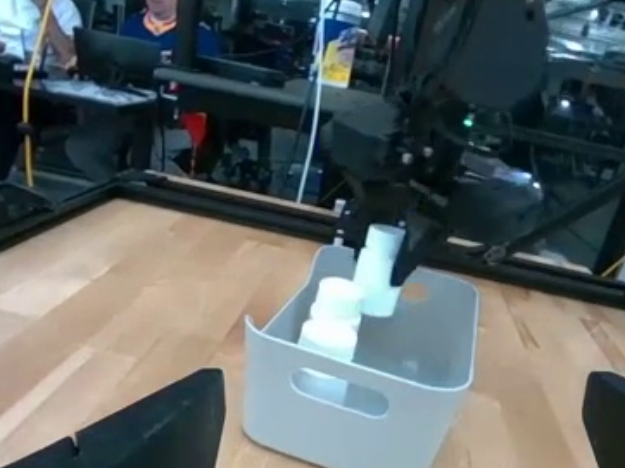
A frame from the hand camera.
Measured along the approach axis, the fingertips are short of the bottle at (382, 268) by 32cm.
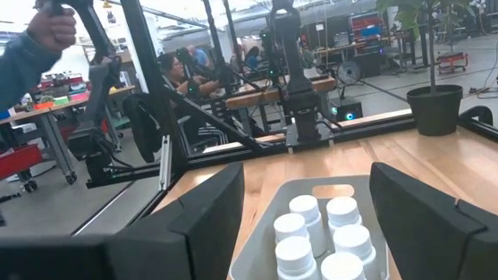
Measured along the approach axis, the fingertips are short of the bottles at (321, 237) by 20cm.
